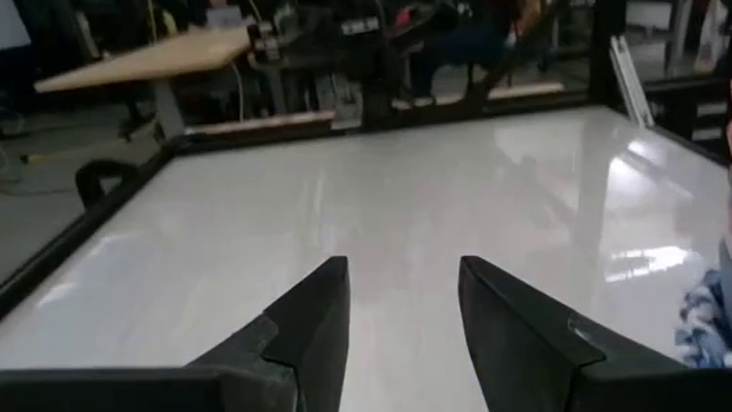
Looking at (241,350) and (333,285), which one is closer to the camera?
(241,350)

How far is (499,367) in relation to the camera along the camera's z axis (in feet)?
0.270

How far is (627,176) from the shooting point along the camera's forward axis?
547 millimetres

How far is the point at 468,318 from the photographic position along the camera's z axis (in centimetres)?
9.7

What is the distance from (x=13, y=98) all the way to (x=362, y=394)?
437.2 cm

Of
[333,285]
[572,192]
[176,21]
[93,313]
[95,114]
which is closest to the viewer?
[333,285]

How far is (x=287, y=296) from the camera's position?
0.083 m

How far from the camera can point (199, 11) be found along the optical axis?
278.1 cm

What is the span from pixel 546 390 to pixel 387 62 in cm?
56.1

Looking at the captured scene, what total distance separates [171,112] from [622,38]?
6.272 feet

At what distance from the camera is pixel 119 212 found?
0.581 meters

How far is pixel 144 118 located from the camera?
12.057ft

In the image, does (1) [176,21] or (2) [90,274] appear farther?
(1) [176,21]

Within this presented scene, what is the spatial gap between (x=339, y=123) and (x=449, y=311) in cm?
46.7

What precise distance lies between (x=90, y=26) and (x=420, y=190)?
12.965ft

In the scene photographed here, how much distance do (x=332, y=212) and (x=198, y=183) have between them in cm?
23.9

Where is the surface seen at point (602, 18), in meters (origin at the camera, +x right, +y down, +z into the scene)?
(0.349, -0.277, 0.655)

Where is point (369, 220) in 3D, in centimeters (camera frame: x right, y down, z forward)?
(0.4, 1.7, 52.6)

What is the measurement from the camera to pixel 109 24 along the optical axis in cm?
348.9

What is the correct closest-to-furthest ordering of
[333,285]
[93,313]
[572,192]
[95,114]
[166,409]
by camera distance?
[166,409]
[333,285]
[93,313]
[572,192]
[95,114]

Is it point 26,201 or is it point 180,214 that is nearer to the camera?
point 180,214

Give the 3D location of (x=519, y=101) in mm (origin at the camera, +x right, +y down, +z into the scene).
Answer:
(264, -179, 766)

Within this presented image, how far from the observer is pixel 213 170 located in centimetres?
70.7
